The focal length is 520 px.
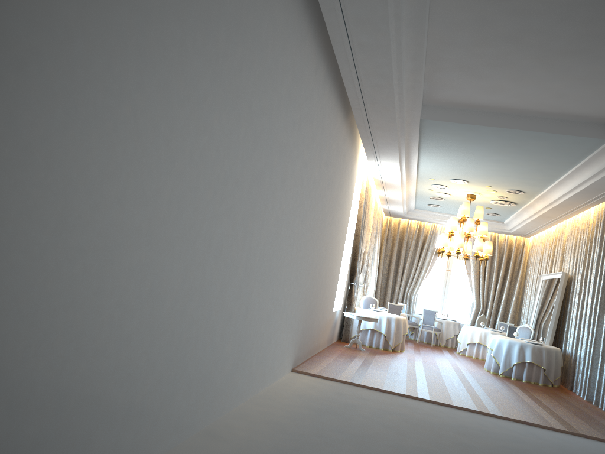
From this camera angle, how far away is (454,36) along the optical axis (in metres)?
6.34

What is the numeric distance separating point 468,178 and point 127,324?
10.6m

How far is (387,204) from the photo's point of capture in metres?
16.5

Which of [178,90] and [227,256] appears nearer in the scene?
[178,90]

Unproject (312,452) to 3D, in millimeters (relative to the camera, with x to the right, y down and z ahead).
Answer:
(87, 1891, 4395)

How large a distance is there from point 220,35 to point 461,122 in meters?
5.96

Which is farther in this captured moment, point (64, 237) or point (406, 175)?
point (406, 175)

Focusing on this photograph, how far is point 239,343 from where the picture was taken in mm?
5112

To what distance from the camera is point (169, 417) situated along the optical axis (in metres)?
3.76

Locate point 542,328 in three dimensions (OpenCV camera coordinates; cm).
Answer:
(614, 260, 1339)

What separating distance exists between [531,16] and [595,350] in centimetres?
743

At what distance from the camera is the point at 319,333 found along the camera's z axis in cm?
996

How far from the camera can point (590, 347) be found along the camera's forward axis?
10.6m

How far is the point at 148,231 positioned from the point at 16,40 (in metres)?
1.35

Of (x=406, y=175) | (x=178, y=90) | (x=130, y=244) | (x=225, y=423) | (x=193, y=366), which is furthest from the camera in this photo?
(x=406, y=175)

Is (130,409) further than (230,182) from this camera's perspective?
No

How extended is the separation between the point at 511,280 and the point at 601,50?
43.3 feet

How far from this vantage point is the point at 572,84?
23.1 ft

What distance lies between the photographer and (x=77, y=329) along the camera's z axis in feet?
8.33

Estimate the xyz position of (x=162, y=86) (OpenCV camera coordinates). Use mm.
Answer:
(-788, -788, 2944)

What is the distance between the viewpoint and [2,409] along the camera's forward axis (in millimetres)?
2132

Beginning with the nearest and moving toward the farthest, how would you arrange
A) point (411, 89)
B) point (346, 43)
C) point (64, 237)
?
point (64, 237) → point (346, 43) → point (411, 89)

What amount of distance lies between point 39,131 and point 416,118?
23.9 feet
